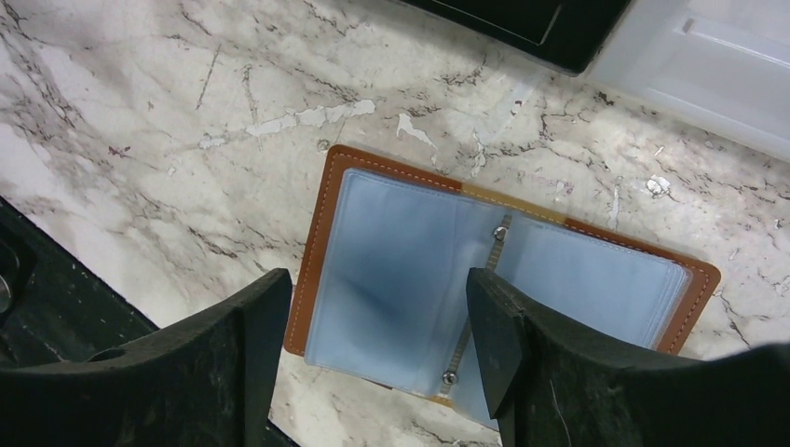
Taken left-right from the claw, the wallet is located 1.2 cm right.
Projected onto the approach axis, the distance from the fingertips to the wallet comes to 2.6 cm.
